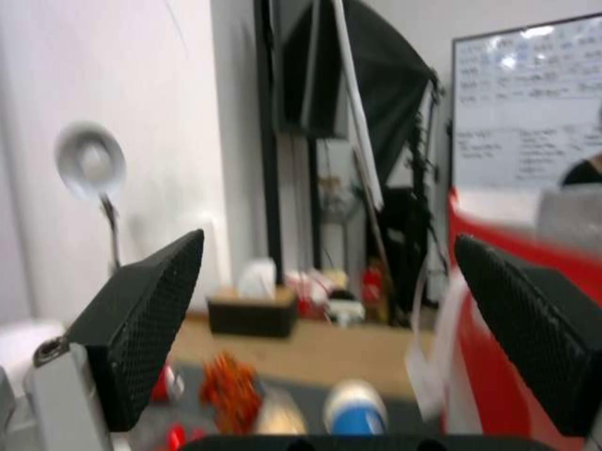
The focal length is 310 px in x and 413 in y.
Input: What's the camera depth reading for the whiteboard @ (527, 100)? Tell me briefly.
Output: 6.8 ft or so.
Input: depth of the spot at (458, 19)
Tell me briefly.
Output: Its depth is about 7.2 ft.
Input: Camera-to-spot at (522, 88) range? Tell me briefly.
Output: It's roughly 6.8 ft from the lens.
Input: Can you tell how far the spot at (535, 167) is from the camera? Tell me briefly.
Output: Estimated at 7.0 ft.
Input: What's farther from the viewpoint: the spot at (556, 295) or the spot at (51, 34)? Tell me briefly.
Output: My answer is the spot at (51, 34).
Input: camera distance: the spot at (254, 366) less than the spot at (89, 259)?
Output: Yes
